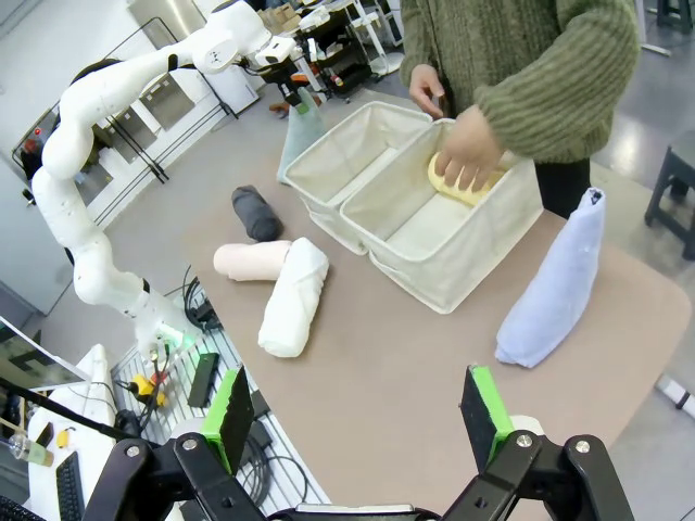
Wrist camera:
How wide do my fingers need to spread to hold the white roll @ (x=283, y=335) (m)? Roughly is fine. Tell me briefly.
The estimated width of the white roll @ (x=283, y=335) is 0.08 metres.

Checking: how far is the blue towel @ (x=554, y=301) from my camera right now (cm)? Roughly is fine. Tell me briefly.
Measured from the camera, the blue towel @ (x=554, y=301) is 46 centimetres away.

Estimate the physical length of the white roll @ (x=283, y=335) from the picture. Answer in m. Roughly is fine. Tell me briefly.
The real-world length of the white roll @ (x=283, y=335) comes to approximately 0.22 metres.

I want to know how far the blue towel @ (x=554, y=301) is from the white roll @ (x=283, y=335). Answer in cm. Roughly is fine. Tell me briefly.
The real-world distance between the blue towel @ (x=554, y=301) and the white roll @ (x=283, y=335) is approximately 42 centimetres.

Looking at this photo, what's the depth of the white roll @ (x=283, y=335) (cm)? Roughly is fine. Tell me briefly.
The depth of the white roll @ (x=283, y=335) is 65 centimetres.

